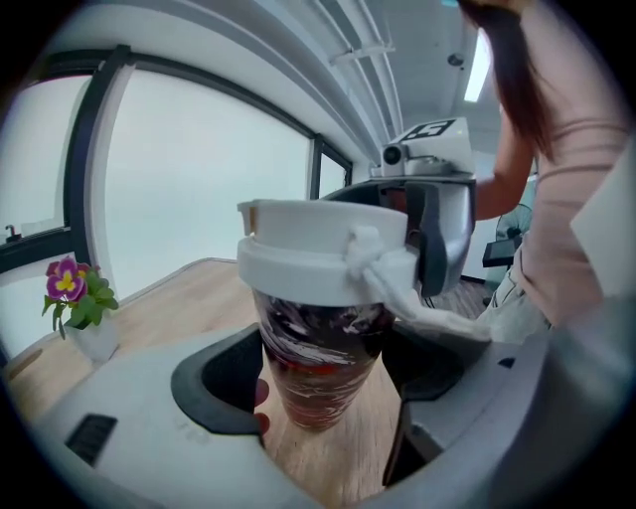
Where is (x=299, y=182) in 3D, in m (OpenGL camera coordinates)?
(-0.199, 0.678, -1.345)

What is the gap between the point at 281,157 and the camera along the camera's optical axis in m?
1.092

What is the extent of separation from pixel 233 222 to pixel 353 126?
162.7 centimetres

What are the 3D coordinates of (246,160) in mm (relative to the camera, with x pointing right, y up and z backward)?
(-493, 624, -853)

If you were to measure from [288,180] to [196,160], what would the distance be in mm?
748

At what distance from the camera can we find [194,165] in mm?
595

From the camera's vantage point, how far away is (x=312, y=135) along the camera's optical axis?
127.3 centimetres

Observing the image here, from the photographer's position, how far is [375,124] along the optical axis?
4.236 feet

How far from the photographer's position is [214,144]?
2.117 ft

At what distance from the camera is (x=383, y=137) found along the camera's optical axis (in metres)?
1.549

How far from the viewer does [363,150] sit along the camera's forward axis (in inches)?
66.17

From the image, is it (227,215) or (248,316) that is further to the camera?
(227,215)

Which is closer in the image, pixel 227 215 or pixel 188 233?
pixel 188 233

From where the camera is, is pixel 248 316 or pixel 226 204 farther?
pixel 226 204

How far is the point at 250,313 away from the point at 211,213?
2.536 ft

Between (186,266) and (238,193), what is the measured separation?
0.616 meters

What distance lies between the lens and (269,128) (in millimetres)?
919

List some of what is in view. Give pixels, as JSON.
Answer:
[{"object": "cup", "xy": [320, 342]}, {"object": "white strap", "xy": [429, 317]}]
